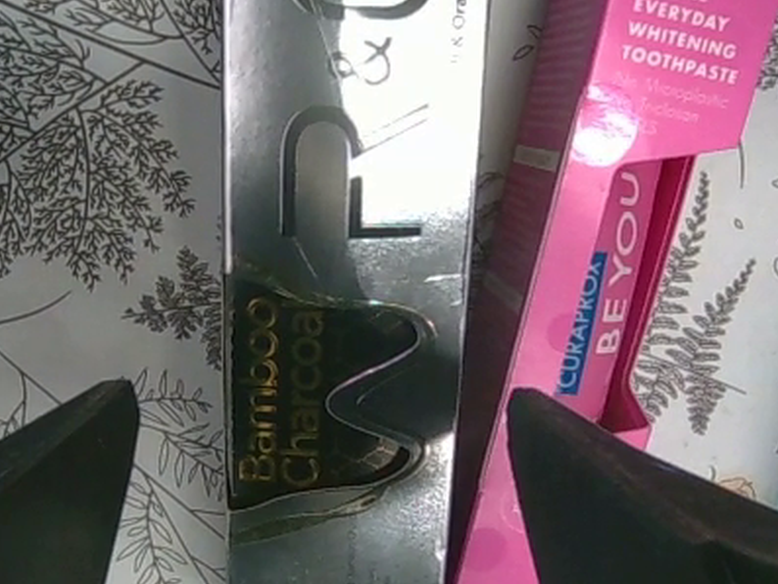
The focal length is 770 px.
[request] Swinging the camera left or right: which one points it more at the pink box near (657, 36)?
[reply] right
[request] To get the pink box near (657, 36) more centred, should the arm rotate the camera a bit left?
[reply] no
